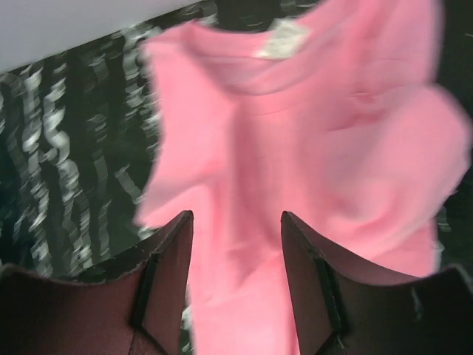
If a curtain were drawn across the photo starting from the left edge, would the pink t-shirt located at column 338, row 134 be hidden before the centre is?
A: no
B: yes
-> A: no
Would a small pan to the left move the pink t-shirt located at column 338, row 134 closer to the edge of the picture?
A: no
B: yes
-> B: yes
